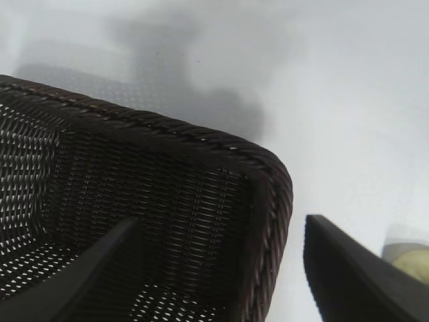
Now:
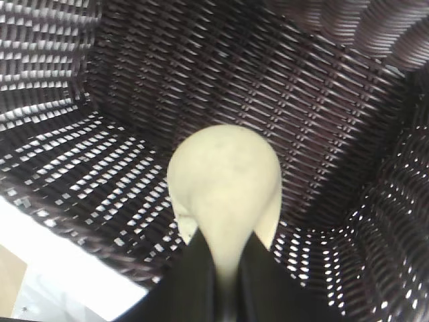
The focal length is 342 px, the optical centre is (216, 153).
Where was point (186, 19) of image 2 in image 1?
[104, 165]
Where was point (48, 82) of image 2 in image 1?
[12, 224]
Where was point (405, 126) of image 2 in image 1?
[253, 209]
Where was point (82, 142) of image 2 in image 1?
[37, 264]
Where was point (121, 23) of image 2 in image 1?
[63, 174]
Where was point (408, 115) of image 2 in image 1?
[254, 202]
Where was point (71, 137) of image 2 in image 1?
[28, 261]
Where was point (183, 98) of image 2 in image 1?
[108, 218]
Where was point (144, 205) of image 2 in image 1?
hidden
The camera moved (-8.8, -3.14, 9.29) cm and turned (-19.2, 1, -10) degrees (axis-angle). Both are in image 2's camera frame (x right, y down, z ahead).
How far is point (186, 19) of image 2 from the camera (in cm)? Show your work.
In image 1: (104, 165)
Lens distortion: small
Corrected for the turn = (104, 165) rotated by (19.2, -1, 10) degrees = (101, 25)
Parallax in x = 101 − 186 = -85 px
Pixels from centre = 101 − 216 = -115 px
Depth = (focal length × move right − pixels from centre × move ahead) ÷ parallax = (342 × (-8.8) − (-115) × 9.29) ÷ (-85) = (-3009.6 − (-1068.35)) ÷ (-85) = -1941.25 ÷ (-85) = 22.8 cm
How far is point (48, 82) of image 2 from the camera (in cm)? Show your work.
In image 1: (12, 224)
Lens distortion: small
Corrected for the turn = (12, 224) rotated by (19.2, -1, 10) degrees = (4, 71)
Parallax in x = 4 − 48 = -44 px
Pixels from centre = 4 − 216 = -212 px
Depth = (focal length × move right − pixels from centre × move ahead) ÷ parallax = (342 × (-8.8) − (-212) × 9.29) ÷ (-44) = (-3009.6 − (-1969.48)) ÷ (-44) = -1040.12 ÷ (-44) = 23.6 cm
